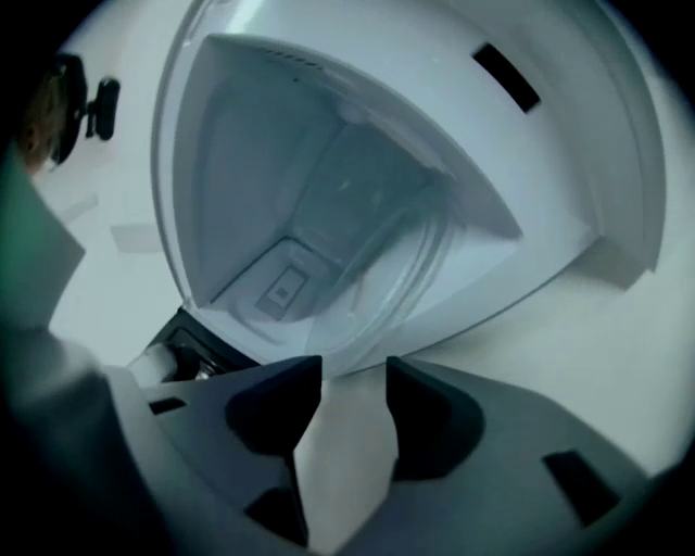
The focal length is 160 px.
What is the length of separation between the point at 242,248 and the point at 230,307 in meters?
0.096

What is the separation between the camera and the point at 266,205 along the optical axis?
0.233 metres

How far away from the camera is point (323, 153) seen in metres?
0.248

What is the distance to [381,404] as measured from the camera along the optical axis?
118 millimetres

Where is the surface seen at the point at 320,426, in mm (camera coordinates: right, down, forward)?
(-37, 187, 159)

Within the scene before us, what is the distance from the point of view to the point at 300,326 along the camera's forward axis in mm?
284

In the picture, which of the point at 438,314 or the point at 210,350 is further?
the point at 210,350

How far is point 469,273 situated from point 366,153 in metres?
0.287

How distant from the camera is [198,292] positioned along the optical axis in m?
0.168

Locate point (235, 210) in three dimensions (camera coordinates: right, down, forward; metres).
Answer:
(-0.137, -0.078, 0.163)

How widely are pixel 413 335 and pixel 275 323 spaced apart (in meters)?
0.249

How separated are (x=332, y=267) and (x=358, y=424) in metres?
0.336

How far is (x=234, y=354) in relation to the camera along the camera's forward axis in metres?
0.196

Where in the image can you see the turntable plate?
[391, 278]

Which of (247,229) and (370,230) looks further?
(370,230)

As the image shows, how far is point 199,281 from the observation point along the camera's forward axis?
16.0 cm

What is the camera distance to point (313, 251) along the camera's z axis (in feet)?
1.329

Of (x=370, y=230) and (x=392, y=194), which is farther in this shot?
(x=370, y=230)
